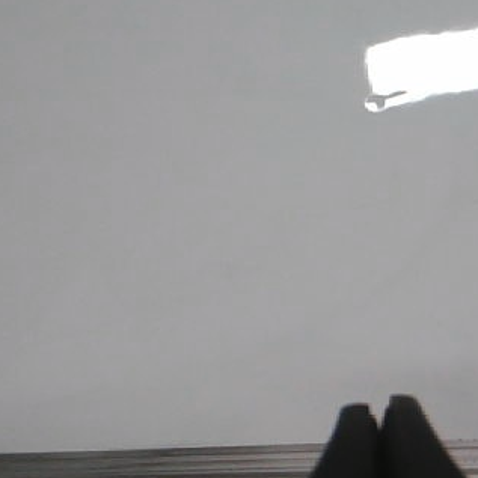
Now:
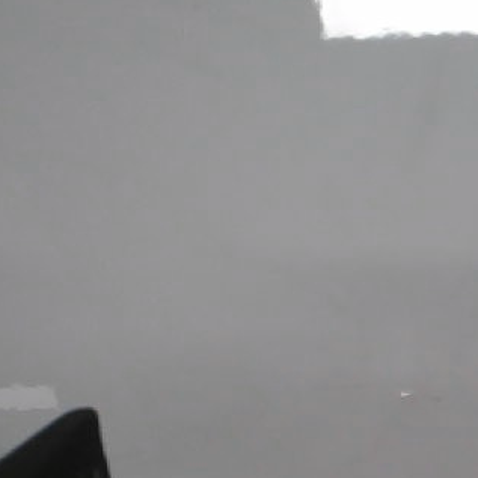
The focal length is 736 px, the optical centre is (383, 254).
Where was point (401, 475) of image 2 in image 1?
[448, 286]
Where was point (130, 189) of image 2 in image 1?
[145, 30]
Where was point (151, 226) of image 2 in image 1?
[167, 63]
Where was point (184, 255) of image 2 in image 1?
[202, 87]
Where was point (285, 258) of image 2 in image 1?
[306, 74]
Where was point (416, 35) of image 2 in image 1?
out of view
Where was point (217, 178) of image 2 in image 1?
[232, 5]
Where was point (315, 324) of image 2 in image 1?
[342, 137]
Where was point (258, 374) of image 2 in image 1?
[284, 197]
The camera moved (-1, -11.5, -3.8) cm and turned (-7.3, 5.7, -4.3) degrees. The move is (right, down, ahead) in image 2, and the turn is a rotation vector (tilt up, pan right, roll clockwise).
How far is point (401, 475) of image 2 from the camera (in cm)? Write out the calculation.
Same point in image 1: (448, 286)
Lens distortion: small
Corrected for the turn = (448, 286) rotated by (7.3, -5.7, 4.3) degrees = (376, 194)
Parallax in y = 194 - 475 = -281 px
Pixels from centre = 194 - 254 = -60 px
Depth = (focal length * move down - pixels from centre * move ahead) / parallax = (736 * (-11.5) - (-60) * (-3.8)) / (-281) = (-8464 - 228) / (-281) = -8692 / (-281) = 30.9 cm
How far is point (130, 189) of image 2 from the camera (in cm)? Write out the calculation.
Same point in image 1: (145, 30)
Lens distortion: small
Corrected for the turn = (145, 30) rotated by (7.3, -5.7, 4.3) degrees = (69, -110)
Parallax in y = -110 - 189 = -299 px
Pixels from centre = -110 - 254 = -364 px
Depth = (focal length * move down - pixels from centre * move ahead) / parallax = (736 * (-11.5) - (-364) * (-3.8)) / (-299) = (-8464 - 1383.2) / (-299) = -9847.2 / (-299) = 32.9 cm
